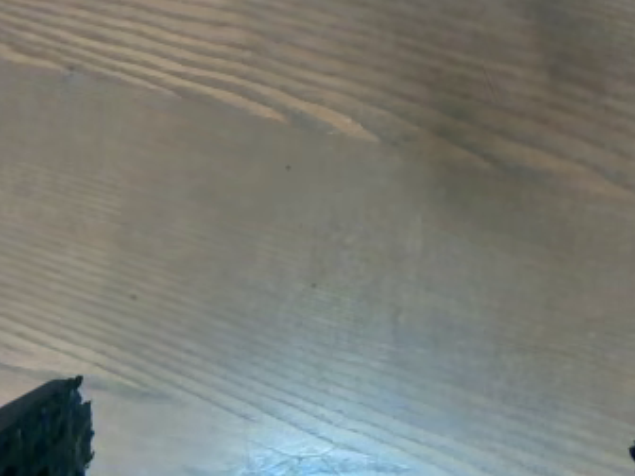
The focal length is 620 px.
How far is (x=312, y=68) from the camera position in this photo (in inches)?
15.48

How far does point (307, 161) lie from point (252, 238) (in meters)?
0.059

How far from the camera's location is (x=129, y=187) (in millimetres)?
402

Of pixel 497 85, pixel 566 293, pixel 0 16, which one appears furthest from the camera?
pixel 0 16

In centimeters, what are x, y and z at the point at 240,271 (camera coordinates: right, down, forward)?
(-4.6, 2.0, 38.3)

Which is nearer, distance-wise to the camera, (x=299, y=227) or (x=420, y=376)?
(x=420, y=376)

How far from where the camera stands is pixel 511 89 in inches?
14.56

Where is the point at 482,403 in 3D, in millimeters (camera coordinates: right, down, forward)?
(95, 94, 349)

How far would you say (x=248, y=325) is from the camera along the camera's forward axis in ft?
1.237

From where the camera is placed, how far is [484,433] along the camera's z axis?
34.6cm

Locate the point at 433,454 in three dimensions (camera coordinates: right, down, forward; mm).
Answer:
(66, 122, 350)

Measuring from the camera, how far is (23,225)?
410 millimetres

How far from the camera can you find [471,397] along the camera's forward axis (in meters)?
0.350

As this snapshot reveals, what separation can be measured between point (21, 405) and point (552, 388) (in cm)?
31.7

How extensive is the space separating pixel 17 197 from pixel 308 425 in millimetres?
238

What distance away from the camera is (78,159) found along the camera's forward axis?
1.347 ft

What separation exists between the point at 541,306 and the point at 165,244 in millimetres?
231

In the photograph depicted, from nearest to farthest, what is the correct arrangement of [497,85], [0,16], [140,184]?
[497,85] < [140,184] < [0,16]

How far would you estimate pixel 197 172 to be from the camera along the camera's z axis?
1.299 ft

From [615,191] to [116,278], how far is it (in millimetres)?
309

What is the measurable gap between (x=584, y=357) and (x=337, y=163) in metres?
0.185

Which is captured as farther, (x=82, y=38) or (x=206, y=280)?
(x=82, y=38)

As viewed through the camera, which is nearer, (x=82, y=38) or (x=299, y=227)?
(x=299, y=227)
